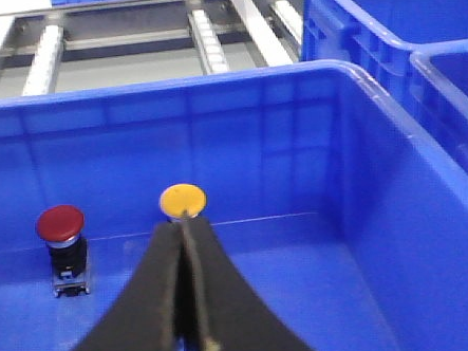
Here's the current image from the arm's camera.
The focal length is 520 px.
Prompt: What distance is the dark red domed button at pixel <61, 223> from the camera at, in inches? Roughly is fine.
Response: 17 in.

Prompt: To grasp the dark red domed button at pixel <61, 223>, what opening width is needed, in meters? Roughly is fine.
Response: 0.04 m.

